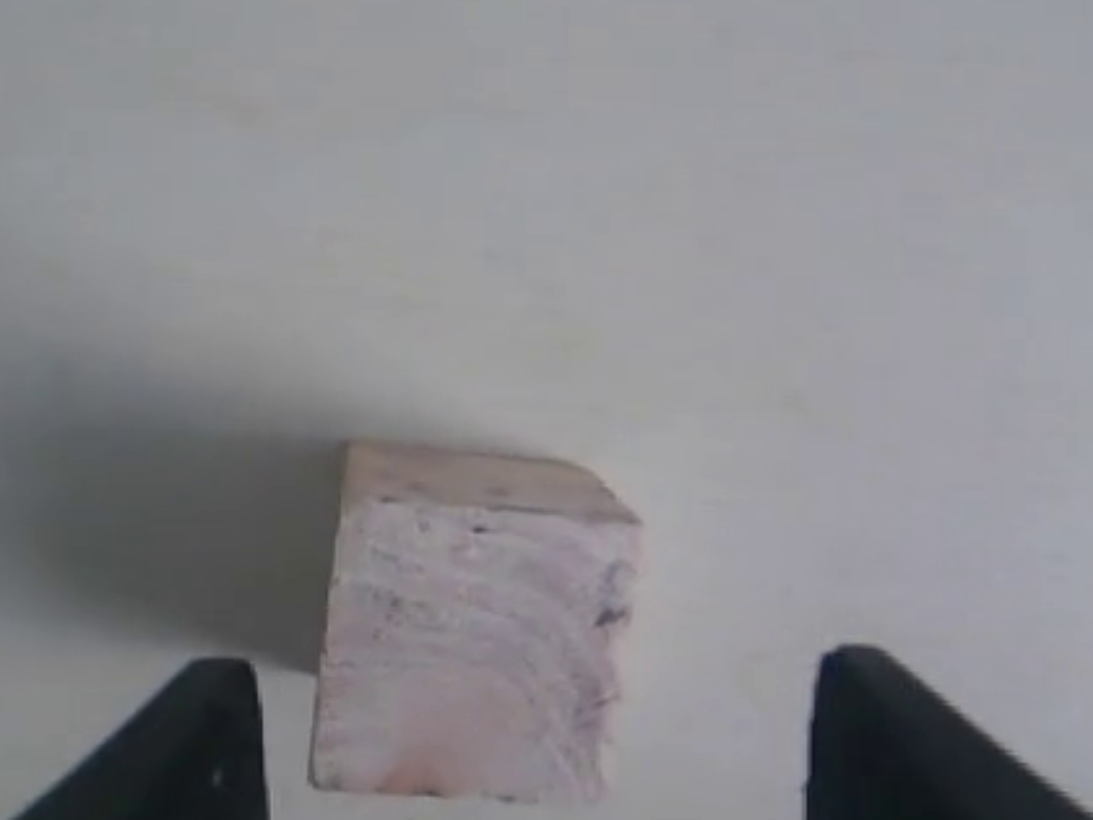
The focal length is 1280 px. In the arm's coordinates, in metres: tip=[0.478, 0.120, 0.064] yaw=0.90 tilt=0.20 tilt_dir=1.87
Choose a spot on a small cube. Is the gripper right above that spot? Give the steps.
Small cube: pixel (482, 584)
Where the gripper would land: (490, 598)
Gap right in the picture ≈ 0.000 m
Gap up in the picture ≈ 0.002 m
Picture right, in the arm's axes = (cos(yaw), sin(yaw)) = (cos(0.90), sin(0.90)) = (0.622, 0.783)
Picture up, in the arm's axes = (-sin(yaw), cos(yaw)) = (-0.783, 0.622)
Move = gap right × picture right + gap up × picture up = 0.000 × (0.622, 0.783) + 0.002 × (-0.783, 0.622) = (-0.002, 0.001) m
New position = tip + move = (0.478, 0.120) + (-0.002, 0.001) = (0.476, 0.121) m
Distance to move = √((-0.002)² + 0.001²) = 0.002 m
Lined up (within 0.02 m)? 0.002 < 0.02, so yes
